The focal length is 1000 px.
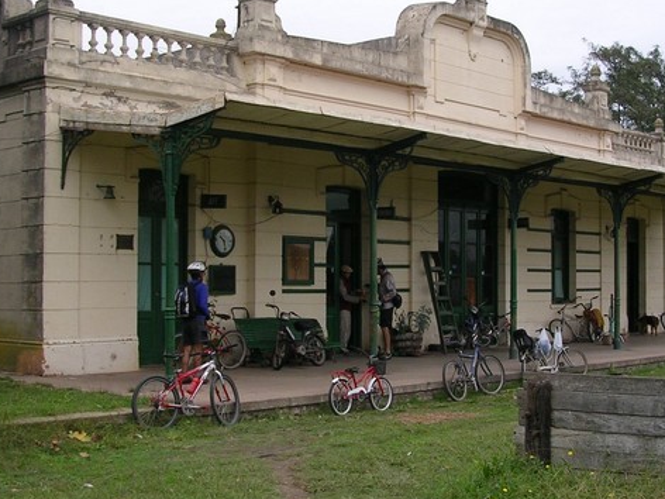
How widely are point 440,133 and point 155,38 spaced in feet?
14.1

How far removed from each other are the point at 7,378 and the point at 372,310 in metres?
5.17

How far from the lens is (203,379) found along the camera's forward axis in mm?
10234

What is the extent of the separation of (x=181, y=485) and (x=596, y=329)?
1611 cm

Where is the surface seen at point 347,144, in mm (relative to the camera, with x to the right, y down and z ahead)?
(219, -1549, 14754)

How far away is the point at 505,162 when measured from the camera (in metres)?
17.1

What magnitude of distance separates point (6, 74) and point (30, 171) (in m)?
1.42

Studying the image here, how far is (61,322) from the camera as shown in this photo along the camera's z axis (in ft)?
43.3

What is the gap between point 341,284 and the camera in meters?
17.3

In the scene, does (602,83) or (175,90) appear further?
(602,83)

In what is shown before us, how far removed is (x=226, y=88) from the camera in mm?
15069

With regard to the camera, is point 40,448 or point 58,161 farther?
point 58,161

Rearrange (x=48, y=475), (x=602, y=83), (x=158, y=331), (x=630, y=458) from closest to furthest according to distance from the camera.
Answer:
(x=630, y=458) → (x=48, y=475) → (x=158, y=331) → (x=602, y=83)

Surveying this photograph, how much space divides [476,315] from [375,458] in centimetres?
1105

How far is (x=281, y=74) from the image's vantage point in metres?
15.7

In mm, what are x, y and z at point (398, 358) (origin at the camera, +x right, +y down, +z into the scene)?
(1126, 1873, 17187)

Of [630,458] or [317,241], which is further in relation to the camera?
[317,241]

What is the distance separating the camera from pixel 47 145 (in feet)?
42.9

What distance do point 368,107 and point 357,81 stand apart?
1.63 ft

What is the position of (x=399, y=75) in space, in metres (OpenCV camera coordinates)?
(1.19, -3.10, 17.74)

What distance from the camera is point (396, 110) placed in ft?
58.5

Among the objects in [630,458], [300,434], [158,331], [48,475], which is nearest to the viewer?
[630,458]

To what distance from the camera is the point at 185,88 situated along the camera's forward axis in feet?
47.8
